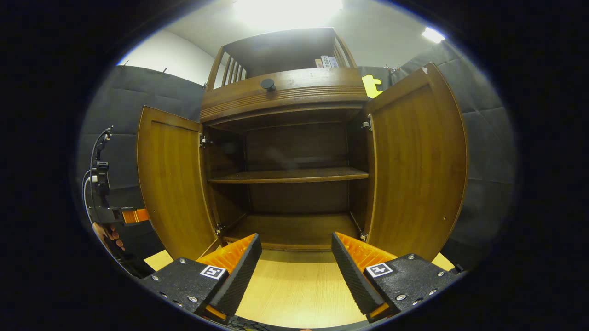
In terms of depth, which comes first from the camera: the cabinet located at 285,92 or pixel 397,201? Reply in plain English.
Of the cabinet located at 285,92 and pixel 397,201, the camera is closer to pixel 397,201.
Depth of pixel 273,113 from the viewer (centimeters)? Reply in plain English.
The depth of pixel 273,113 is 40.9 centimeters.
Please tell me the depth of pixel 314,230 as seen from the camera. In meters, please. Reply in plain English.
The camera is separated from pixel 314,230 by 0.589 meters.
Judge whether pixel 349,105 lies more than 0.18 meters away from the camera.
Yes
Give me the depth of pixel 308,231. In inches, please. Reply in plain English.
Pixel 308,231 is at a depth of 23.1 inches.
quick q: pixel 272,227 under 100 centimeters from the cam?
Yes
